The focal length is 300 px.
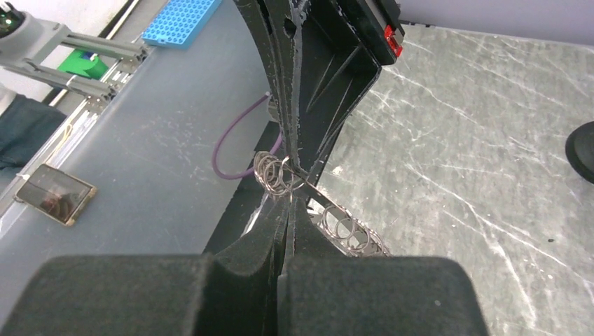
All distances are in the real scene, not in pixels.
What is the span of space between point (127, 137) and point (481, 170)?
0.64 m

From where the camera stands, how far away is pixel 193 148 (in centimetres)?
56.0

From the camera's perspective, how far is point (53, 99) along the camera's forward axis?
5.832 feet

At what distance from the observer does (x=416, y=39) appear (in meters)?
0.59

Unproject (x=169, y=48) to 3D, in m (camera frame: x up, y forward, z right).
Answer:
(0.277, 0.708, -0.311)

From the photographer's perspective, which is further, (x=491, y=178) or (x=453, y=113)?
(x=453, y=113)

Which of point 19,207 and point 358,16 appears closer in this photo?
point 358,16

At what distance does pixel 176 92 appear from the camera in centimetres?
63.7

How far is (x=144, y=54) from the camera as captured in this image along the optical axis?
0.71 m

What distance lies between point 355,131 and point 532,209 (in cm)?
27.3

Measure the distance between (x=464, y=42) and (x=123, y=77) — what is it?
2.375ft

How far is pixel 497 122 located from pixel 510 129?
0.02m

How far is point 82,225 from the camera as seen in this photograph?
528 millimetres

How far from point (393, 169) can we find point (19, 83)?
1.94 m

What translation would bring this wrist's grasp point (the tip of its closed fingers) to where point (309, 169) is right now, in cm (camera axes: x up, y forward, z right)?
(1.7, 3.5, 1.0)

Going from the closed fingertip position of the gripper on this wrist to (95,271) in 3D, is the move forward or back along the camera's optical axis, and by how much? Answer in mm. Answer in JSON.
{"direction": "back", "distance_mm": 117}

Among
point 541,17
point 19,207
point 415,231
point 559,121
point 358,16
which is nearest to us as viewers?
point 358,16

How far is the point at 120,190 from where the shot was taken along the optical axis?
54.7 centimetres

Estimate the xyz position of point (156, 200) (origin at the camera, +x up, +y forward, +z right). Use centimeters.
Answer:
(-5.9, 52.2, -25.2)

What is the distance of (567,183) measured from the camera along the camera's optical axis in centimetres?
41.6

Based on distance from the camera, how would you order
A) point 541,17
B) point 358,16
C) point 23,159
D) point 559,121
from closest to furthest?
1. point 358,16
2. point 559,121
3. point 541,17
4. point 23,159

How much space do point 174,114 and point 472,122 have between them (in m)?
0.55

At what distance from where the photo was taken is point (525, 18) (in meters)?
0.55

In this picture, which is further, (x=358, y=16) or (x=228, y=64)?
(x=228, y=64)

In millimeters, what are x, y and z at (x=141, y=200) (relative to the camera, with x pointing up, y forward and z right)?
(-59, 528, -280)

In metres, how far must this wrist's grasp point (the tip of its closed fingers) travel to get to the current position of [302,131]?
0.05

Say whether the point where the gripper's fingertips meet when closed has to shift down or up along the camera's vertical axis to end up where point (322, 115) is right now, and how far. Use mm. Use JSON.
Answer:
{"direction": "up", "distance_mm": 49}
